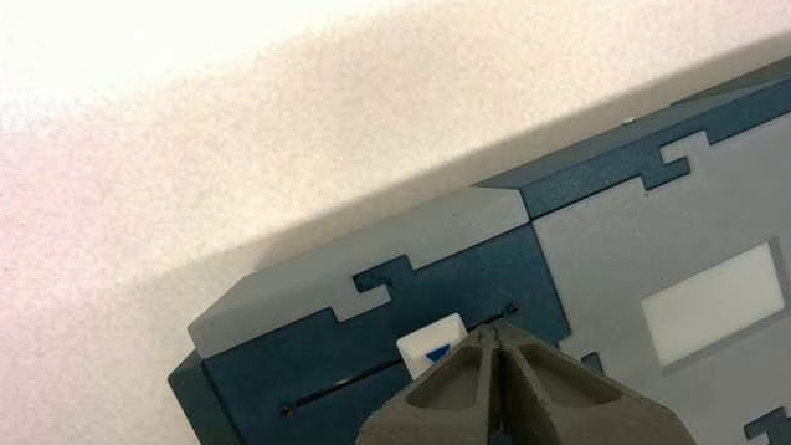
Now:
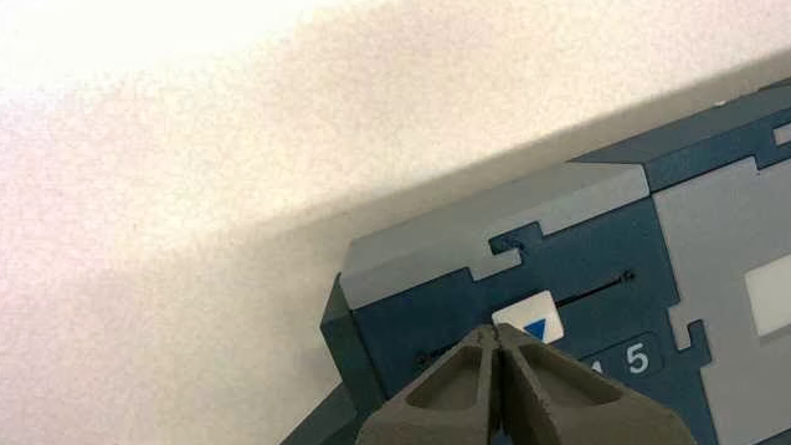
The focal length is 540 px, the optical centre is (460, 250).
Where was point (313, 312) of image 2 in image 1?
hidden
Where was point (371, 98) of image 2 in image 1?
[263, 126]
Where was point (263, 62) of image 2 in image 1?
[144, 92]
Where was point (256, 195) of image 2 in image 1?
[142, 232]
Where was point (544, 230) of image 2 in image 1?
[414, 264]
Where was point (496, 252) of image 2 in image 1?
[361, 290]
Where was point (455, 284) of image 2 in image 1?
[317, 326]
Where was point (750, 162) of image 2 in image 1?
[637, 182]
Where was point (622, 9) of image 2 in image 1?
[526, 26]
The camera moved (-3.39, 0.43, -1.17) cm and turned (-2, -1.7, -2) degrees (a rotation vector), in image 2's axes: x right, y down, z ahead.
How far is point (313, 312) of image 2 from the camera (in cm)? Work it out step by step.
Match in image 1: hidden, so can't triangulate
Depth by eye: about 24.3 cm
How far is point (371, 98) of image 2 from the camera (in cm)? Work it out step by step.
Match in image 1: (263, 126)
Lens distortion: small
Without the rotation = (263, 126) rotated by (2, 1.7, 2) degrees = (284, 101)
Disparity in x = 284 - 371 = -87 px
Pixels from centre = 284 - 460 = -176 px
Depth = (focal length * move right - pixels from centre * move ahead) / disparity = (540 * (-3.39) - (-176) * (-1.17)) / (-87) = (-1830.6 - 205.92) / (-87) = -2036.52 / (-87) = 23.4 cm
